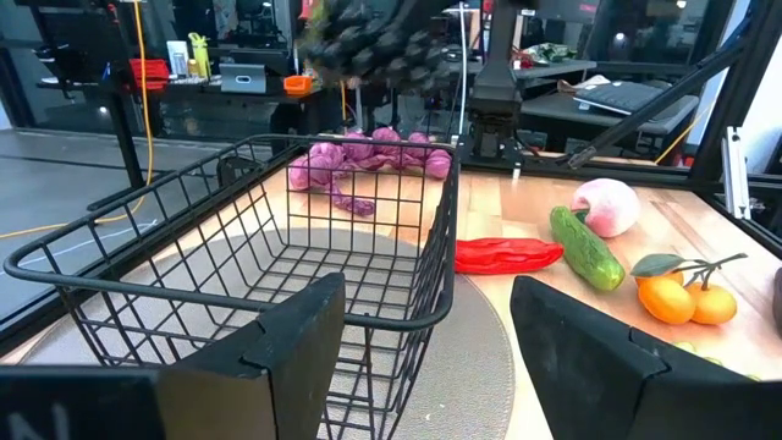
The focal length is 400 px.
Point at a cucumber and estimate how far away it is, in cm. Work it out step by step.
Position in the image: (590, 258)
Opposite edges: (568, 264), (597, 236)
Size in pixels = √((597 - 568)² + (264 - 236)²) = 40 px
Actual size ≈ 4.4 cm
Depth = focal length × actual size / size in pixels = 400 × 4.4 / 40 = 44.0 cm
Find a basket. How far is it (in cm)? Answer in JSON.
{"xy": [164, 315], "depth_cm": 36.3}
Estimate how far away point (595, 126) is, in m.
1.05
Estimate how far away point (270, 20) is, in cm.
305.9
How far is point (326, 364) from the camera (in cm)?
8.8
